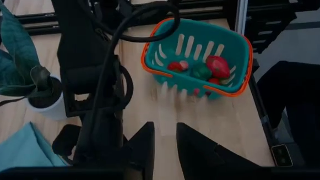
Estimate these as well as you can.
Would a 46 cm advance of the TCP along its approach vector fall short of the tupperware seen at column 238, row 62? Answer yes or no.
no
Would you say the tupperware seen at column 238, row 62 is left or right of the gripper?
right
